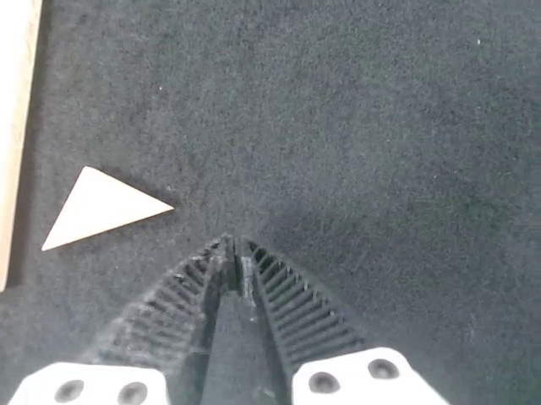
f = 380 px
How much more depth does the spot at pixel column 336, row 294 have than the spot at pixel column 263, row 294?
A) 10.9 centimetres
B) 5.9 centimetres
B) 5.9 centimetres

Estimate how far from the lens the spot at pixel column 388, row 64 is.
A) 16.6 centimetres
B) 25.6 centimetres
A) 16.6 centimetres

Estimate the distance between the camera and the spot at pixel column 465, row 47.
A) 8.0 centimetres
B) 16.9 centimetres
B) 16.9 centimetres

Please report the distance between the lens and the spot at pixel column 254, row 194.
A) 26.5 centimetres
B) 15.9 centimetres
B) 15.9 centimetres

